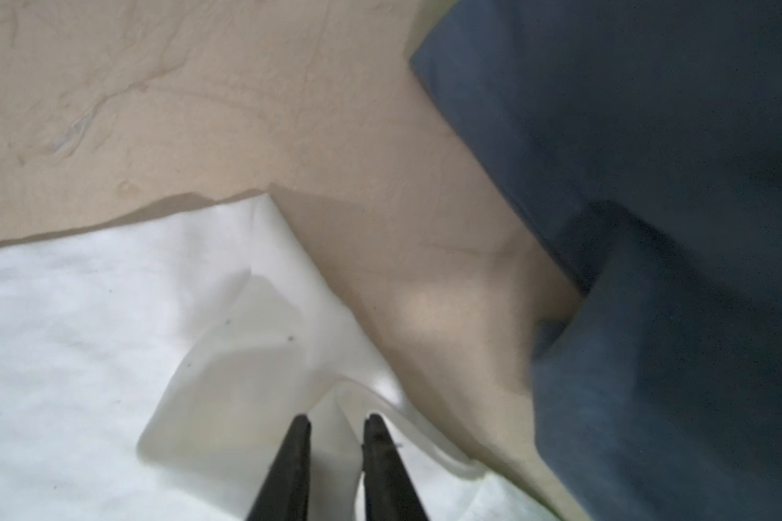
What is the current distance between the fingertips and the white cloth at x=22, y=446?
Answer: 13.9 cm
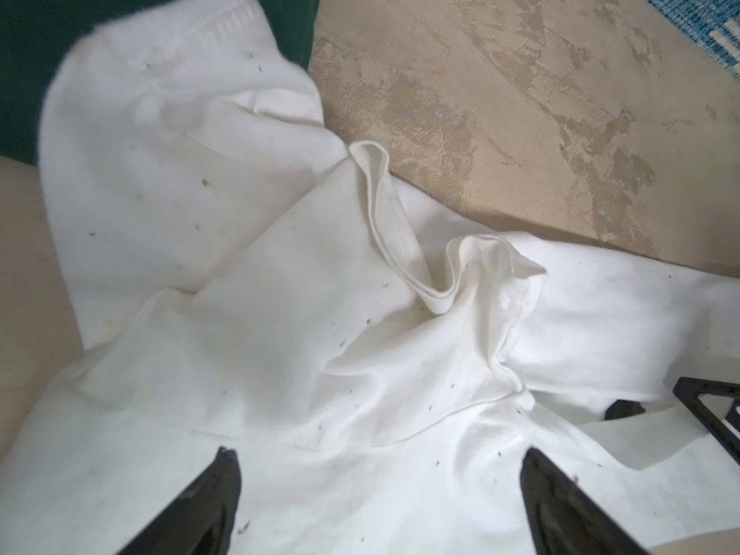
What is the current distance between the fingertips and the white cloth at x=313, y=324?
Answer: 6.9 cm
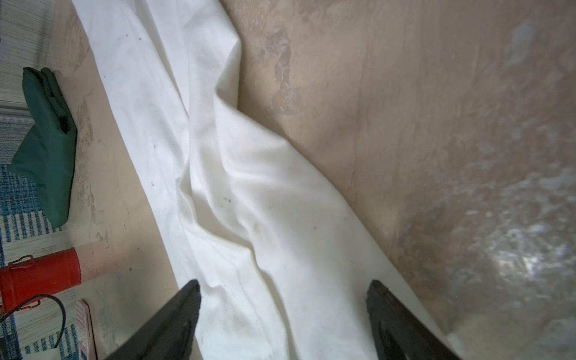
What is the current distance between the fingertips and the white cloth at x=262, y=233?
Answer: 4.9 cm
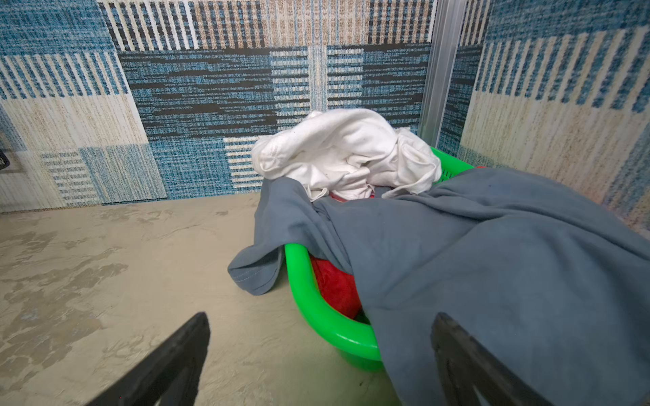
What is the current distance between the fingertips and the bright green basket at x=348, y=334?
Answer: 4.7 cm
